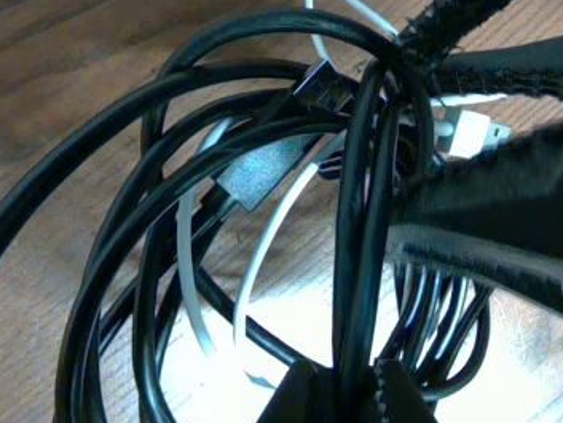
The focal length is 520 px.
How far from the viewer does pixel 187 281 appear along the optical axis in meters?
0.14

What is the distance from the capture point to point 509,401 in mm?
261

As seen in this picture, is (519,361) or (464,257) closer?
(464,257)

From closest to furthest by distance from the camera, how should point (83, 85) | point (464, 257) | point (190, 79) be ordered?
point (464, 257) → point (190, 79) → point (83, 85)

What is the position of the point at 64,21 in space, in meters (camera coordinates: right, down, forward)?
(-0.078, -0.069, 0.199)

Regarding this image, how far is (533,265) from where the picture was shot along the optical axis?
7.5 cm

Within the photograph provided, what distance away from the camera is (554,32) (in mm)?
249

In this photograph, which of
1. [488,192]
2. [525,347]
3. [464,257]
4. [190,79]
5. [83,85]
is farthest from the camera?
[525,347]

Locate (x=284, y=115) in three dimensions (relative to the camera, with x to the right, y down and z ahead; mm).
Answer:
(1, -23, 125)

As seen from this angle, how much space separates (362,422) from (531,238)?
0.04 meters

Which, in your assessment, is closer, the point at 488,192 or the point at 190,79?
the point at 488,192

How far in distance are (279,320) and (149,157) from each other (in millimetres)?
116

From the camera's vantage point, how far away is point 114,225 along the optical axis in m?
0.13

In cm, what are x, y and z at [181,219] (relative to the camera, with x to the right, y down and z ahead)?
(-2.4, 0.2, 13.0)

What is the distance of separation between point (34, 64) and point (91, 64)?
19 mm

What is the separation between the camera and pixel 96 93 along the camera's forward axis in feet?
0.67

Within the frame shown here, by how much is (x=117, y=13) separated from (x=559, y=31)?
0.688 feet

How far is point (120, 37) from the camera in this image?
0.20 metres

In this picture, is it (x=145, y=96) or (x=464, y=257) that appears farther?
(x=145, y=96)

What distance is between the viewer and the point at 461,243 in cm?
8.8

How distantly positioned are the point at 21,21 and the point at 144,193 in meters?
0.11

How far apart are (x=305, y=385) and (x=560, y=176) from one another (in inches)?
1.93

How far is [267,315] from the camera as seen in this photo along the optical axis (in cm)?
22.6
